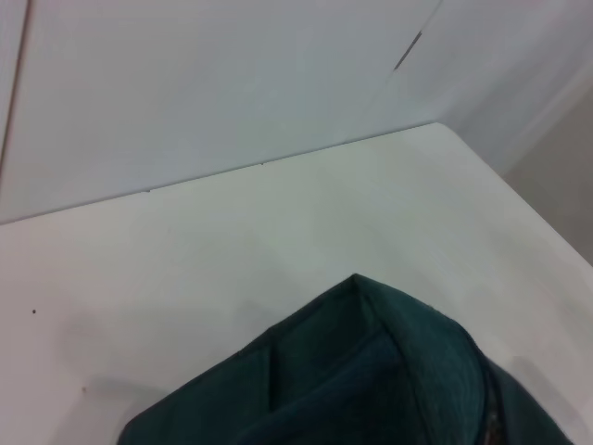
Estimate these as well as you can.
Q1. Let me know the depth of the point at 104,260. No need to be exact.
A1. 0.40 meters

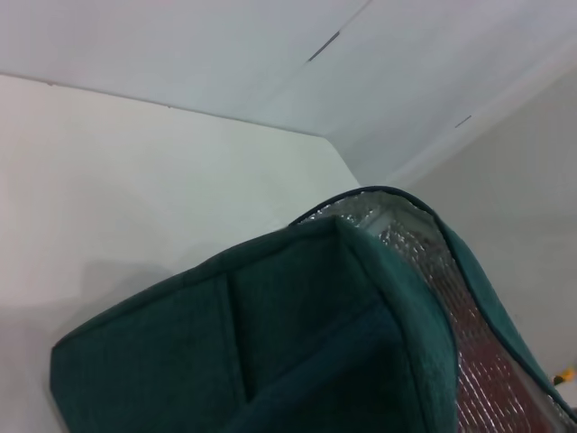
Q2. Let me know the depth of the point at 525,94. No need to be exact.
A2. 1.25 meters

